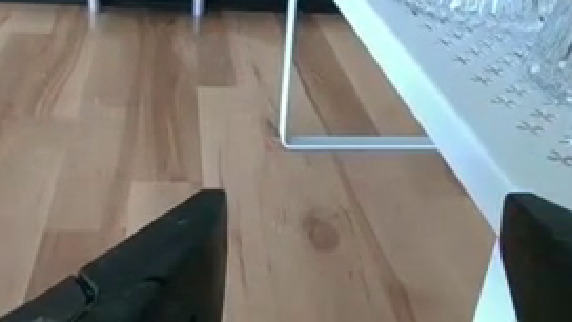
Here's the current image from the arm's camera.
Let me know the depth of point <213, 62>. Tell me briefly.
The range from the camera to point <213, 62> is 61 centimeters.
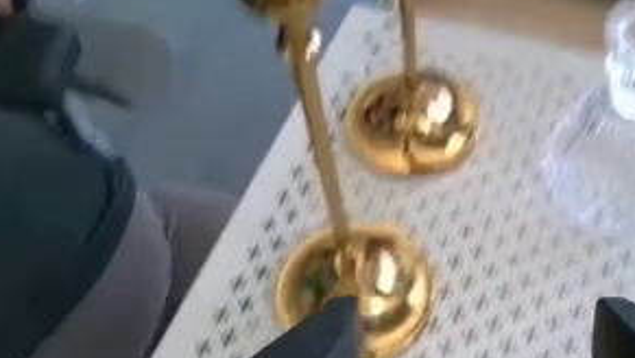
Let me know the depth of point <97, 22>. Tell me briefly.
The range from the camera to point <97, 22> is 84 centimeters.
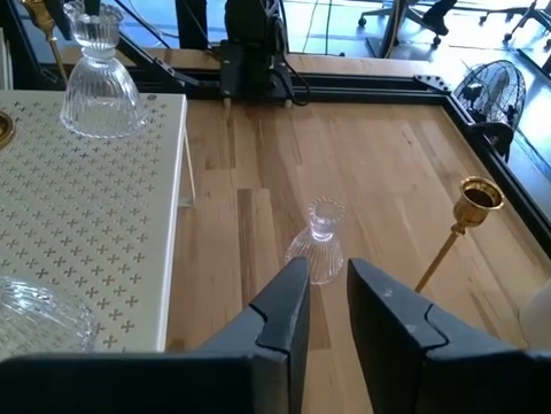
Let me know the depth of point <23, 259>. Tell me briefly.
The range from the camera to point <23, 259> is 24 centimeters.
